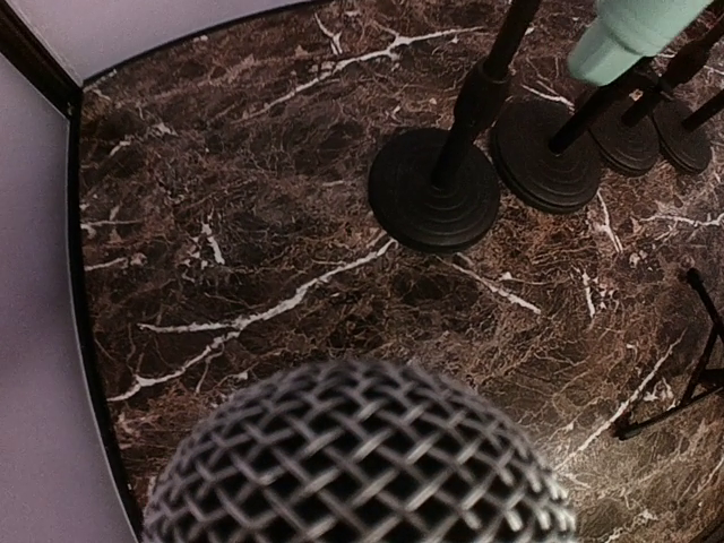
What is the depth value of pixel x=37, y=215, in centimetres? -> That's 29.2 cm.
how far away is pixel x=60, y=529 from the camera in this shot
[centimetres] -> Depth: 19.3 cm.
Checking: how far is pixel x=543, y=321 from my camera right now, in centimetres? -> It's 29.0 cm away.
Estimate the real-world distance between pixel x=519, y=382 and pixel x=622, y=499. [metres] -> I get 0.169 m.
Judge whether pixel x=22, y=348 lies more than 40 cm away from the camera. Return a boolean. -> false
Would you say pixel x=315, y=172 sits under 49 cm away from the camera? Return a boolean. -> true
